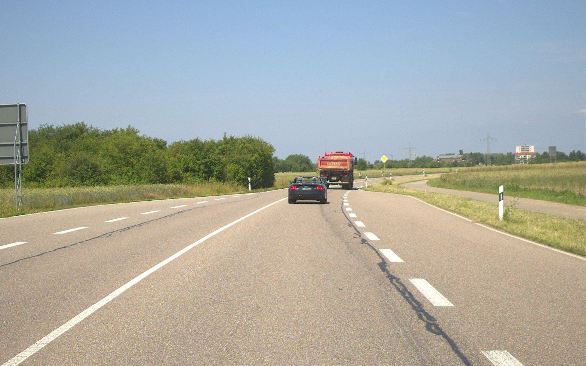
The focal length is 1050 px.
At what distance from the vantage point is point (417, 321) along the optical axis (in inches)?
427

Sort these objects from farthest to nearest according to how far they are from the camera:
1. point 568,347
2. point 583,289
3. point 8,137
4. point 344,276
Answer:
point 8,137 > point 344,276 > point 583,289 > point 568,347

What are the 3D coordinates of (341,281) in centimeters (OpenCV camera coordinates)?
(70, 142, 1453)

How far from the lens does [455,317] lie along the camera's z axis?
36.4 feet

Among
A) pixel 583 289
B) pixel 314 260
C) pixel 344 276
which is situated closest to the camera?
pixel 583 289

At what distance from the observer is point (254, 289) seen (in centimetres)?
1348

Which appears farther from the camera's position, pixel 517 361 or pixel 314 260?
pixel 314 260

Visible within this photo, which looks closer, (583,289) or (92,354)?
(92,354)

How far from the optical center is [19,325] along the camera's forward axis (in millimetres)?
10191

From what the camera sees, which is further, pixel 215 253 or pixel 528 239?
pixel 528 239

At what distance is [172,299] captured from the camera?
12407mm

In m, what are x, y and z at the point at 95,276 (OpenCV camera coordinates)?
(-2.83, 1.39, 15.12)

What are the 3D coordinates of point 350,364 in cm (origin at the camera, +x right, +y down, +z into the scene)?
(47, 146, 829)

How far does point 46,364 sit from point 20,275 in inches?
282

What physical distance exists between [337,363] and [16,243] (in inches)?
575

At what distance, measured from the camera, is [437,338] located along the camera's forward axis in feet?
32.0

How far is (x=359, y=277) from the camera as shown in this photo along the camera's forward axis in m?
15.3

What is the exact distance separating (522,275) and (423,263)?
7.52 ft

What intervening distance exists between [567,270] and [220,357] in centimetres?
987

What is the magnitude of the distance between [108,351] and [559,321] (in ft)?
16.1

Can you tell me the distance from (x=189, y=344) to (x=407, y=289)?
204 inches

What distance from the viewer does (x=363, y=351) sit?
8927 mm

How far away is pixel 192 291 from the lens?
43.6 feet
